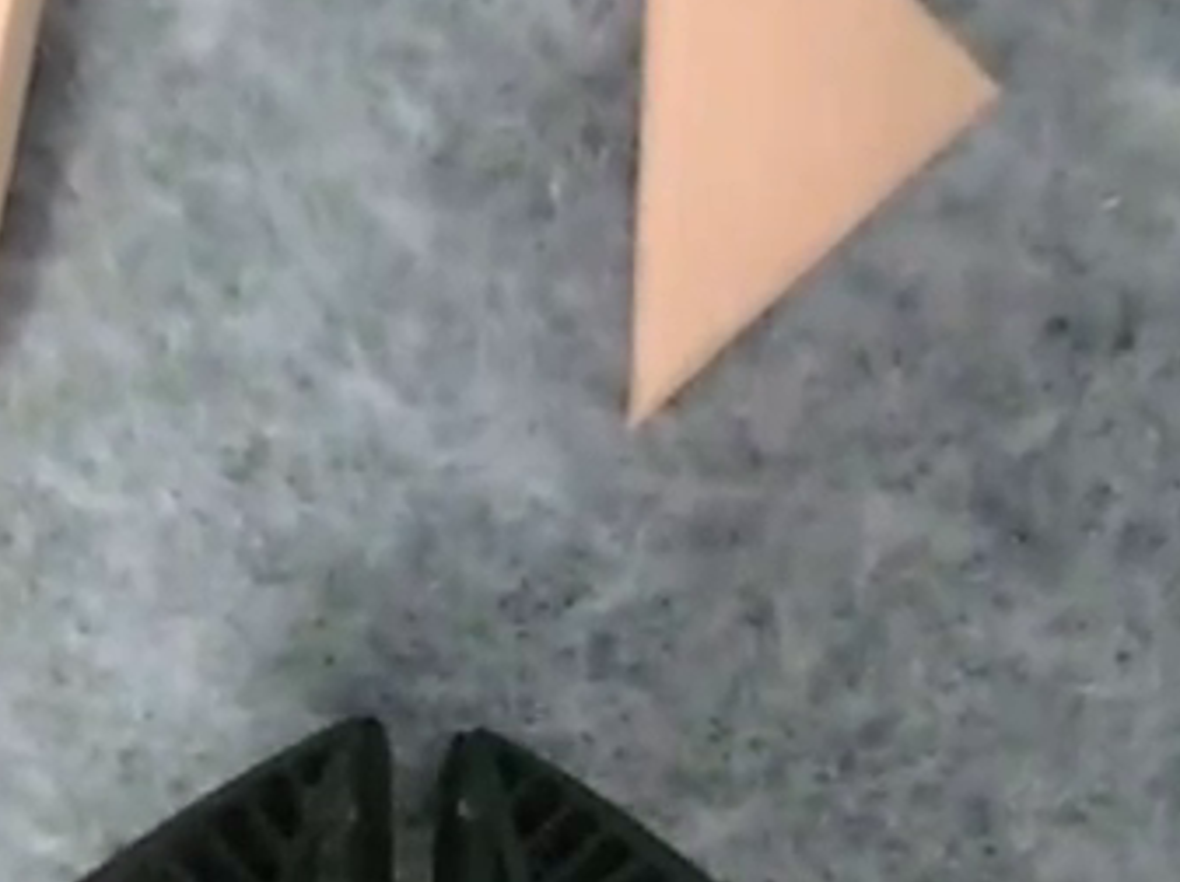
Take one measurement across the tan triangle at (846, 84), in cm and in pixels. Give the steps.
Real size: about 2.5 cm
Edge pixels: (644, 76), (997, 91)
Size in pixels = sqrt((997 - 644)^2 + (91 - 76)^2) = 353 px
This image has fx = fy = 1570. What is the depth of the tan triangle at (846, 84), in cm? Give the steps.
Distance from the camera = focal length * real size / size in pixels = 1570 * 2.5 / 353 = 11.1 cm
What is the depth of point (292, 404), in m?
0.12
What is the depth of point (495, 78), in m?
0.12
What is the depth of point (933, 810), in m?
0.13
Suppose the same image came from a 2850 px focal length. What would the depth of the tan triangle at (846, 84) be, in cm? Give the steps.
Distance from the camera = focal length * real size / size in pixels = 2850 * 2.5 / 353 = 20.2 cm
